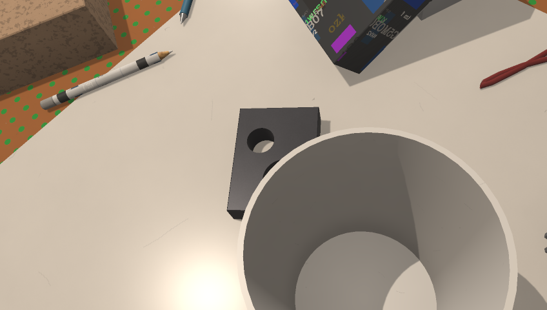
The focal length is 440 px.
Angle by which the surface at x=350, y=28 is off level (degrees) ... 37°
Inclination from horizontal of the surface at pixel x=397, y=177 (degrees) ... 90°
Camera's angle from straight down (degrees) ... 27°
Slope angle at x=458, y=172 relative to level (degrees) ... 90°
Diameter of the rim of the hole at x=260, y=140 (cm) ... 2 centimeters
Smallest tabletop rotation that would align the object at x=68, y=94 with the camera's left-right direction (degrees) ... 21°
